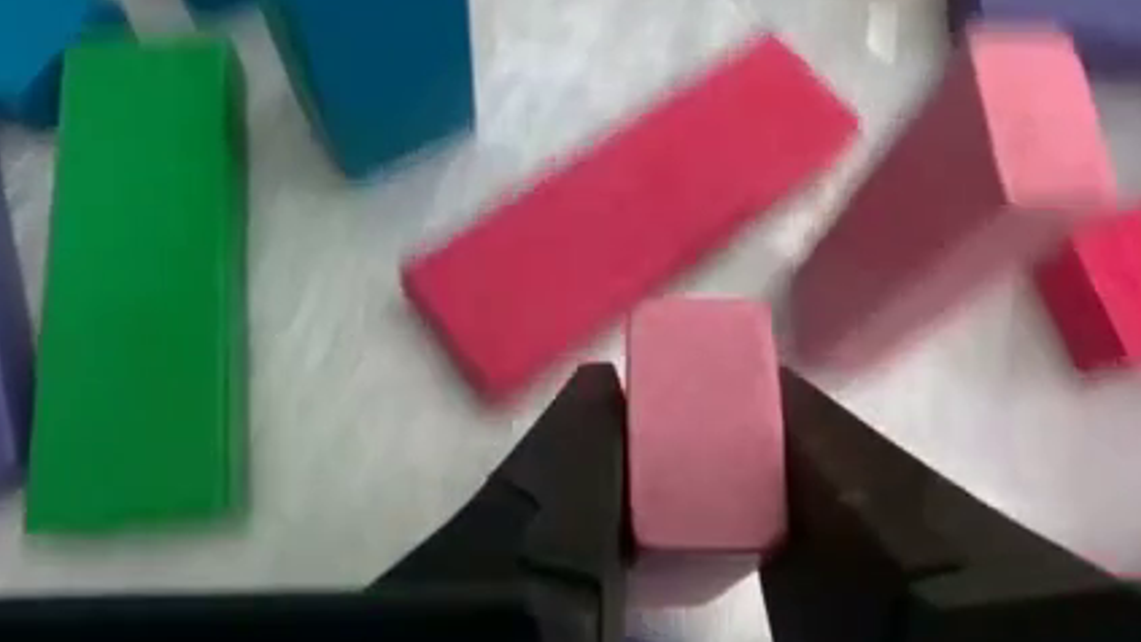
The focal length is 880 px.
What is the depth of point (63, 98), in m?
0.157
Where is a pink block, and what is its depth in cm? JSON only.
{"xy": [699, 435], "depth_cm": 8.6}
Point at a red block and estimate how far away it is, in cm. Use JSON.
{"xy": [627, 217], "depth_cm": 15.9}
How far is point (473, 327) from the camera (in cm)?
14.9
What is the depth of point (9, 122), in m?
0.167
